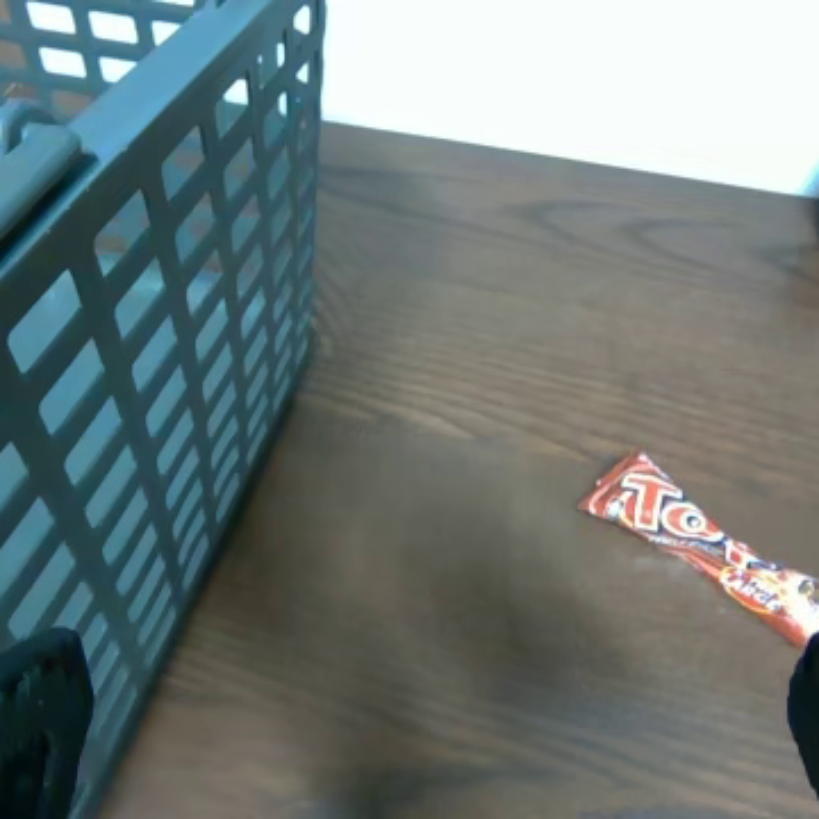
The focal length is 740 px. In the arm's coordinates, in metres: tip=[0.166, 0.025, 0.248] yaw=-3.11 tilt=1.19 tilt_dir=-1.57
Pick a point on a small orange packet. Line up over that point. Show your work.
Small orange packet: pixel (635, 499)
Spot straight below the gripper: below the picture
Offset right in the picture ≈ 0.129 m
Offset up in the picture ≈ 0.202 m
Picture right, in the arm's axes = (cos(yaw), sin(yaw)) = (cos(-3.11), sin(-3.11)) = (-1.000, -0.032)
Picture up, in the arm's axes = (-sin(yaw), cos(yaw)) = (0.032, -1.000)
Move = offset right × picture right + offset up × picture up = 0.129 × (-1.000, -0.032) + 0.202 × (0.032, -1.000) = (-0.123, -0.206) m
Target = tip + move = (0.166, 0.025) + (-0.123, -0.206) = (0.043, -0.181) m
Distance to move = √((-0.123)² + (-0.206)²) = 0.240 m
Lined up before moving (within 0.02 m)? 0.240 ≥ 0.02, so no
